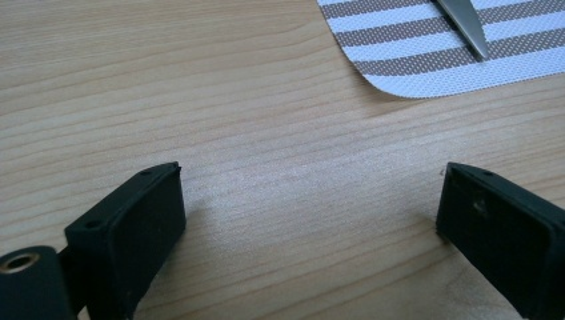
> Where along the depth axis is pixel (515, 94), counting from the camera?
12.6 cm.
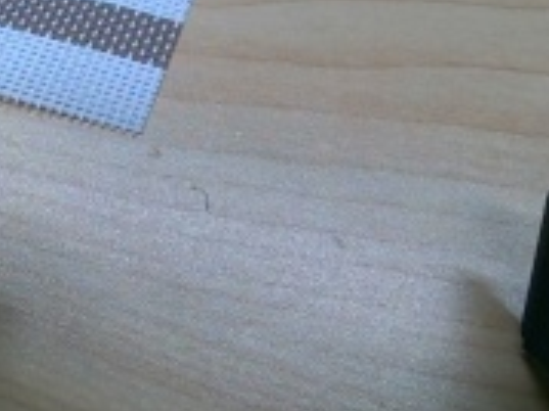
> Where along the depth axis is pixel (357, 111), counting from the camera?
12.1 cm.
